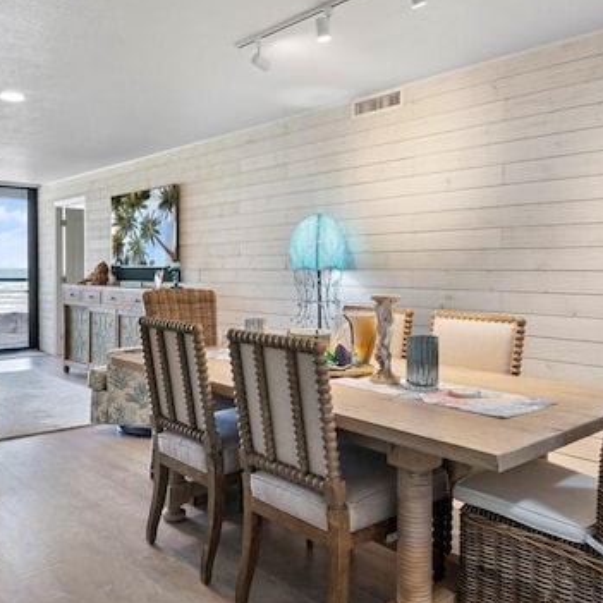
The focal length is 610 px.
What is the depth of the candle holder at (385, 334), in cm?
240.6
